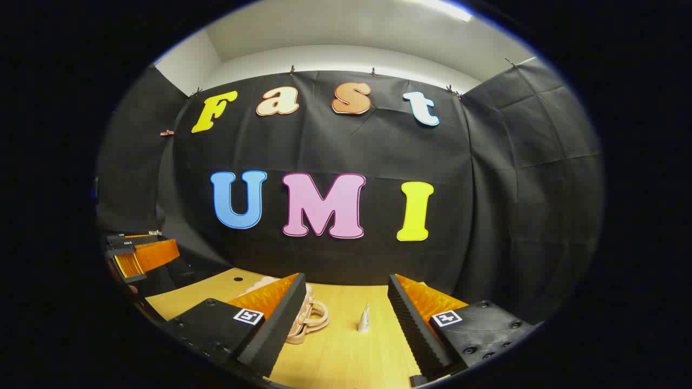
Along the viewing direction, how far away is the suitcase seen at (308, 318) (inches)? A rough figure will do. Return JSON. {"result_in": 18}
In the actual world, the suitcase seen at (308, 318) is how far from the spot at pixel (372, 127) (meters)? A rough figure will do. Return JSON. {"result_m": 0.95}
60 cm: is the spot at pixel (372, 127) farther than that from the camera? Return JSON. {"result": true}
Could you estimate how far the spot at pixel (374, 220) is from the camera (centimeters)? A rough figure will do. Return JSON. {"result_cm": 74}
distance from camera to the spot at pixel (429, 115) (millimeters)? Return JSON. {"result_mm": 793}
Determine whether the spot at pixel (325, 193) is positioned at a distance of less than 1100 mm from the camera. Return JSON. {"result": true}
